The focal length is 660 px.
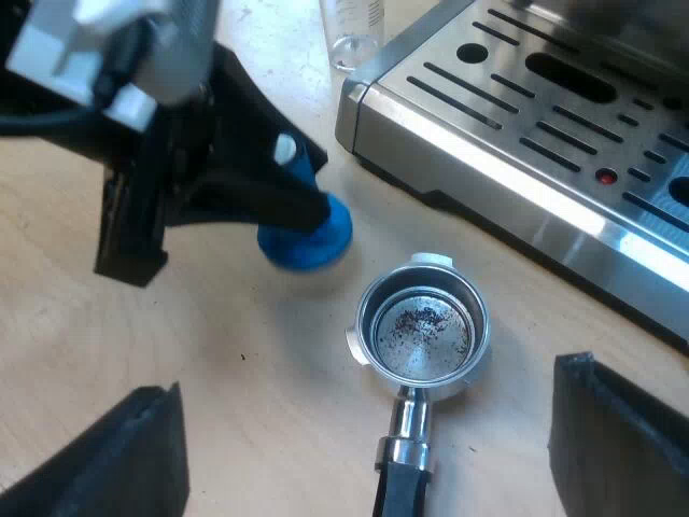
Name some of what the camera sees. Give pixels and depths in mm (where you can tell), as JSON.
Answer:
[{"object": "measuring glass", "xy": [353, 27]}, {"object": "wooden table", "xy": [248, 377], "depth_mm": 353}, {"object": "espresso machine", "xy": [538, 119], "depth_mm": 365}, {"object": "holder", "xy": [422, 329], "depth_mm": 309}]

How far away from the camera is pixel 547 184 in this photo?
340 millimetres

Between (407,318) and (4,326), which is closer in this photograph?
(407,318)

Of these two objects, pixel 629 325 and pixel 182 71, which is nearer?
pixel 182 71

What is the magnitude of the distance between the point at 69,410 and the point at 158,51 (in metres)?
0.23

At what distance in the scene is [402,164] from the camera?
1.278 feet

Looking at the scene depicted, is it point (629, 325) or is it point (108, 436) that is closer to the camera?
point (108, 436)

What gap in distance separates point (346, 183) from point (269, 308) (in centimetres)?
10.1

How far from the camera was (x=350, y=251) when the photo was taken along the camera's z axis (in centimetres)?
39.4

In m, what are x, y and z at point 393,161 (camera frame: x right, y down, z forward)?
(0.023, -0.065, 0.393)

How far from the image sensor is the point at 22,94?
0.23 m

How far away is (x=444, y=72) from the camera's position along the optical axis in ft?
1.28

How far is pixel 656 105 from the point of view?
0.36 metres

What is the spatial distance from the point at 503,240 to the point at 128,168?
0.735 ft

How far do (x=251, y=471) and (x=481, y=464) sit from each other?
0.368 feet

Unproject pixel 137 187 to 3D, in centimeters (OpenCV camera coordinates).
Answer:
(-7.9, -3.0, 24.0)

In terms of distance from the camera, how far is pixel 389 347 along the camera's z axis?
30.6 cm

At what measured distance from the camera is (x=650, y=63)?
15.05 inches
